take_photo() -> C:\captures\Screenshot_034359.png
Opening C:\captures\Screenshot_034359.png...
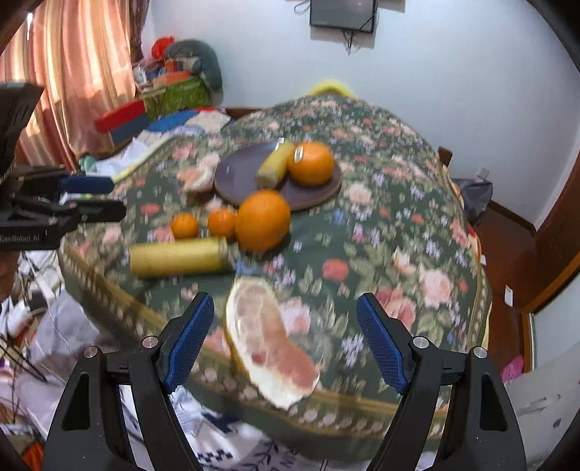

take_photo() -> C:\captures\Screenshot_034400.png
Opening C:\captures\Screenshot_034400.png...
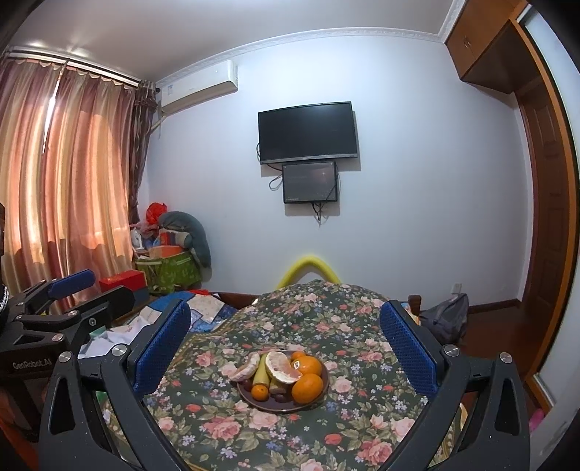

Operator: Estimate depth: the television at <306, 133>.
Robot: It's about 153.3 cm away.
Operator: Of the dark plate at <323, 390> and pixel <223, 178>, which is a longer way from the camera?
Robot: Probably pixel <223, 178>.
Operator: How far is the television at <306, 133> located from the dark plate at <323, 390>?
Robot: Roughly 156.9 cm in a straight line.
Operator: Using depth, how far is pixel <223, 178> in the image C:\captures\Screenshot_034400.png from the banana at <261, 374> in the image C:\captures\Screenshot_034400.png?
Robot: I'd say 168.6 cm.
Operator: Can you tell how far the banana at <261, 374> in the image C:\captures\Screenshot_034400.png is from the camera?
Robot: 40.3 cm or so.
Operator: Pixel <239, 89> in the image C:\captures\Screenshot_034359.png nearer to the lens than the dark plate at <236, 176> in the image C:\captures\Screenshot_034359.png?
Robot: No.
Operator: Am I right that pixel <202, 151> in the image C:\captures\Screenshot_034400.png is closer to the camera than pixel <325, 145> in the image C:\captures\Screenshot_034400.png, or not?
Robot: No.
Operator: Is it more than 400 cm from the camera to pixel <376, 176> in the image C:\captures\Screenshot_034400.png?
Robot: No.
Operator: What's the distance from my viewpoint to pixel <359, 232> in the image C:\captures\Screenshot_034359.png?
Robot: It's roughly 26.8 cm from the lens.
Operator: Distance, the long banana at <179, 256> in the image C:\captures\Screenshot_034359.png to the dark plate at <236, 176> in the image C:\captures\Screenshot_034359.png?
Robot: About 17.8 cm.
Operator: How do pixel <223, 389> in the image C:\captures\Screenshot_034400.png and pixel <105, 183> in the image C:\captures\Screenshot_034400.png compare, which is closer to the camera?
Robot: Pixel <223, 389> in the image C:\captures\Screenshot_034400.png, by the look of it.
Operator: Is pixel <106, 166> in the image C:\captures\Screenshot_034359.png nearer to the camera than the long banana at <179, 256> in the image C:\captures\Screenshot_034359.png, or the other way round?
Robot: It's the long banana at <179, 256> in the image C:\captures\Screenshot_034359.png.
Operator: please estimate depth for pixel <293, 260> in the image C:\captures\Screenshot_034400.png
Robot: Pixel <293, 260> in the image C:\captures\Screenshot_034400.png sits about 176.7 cm away.
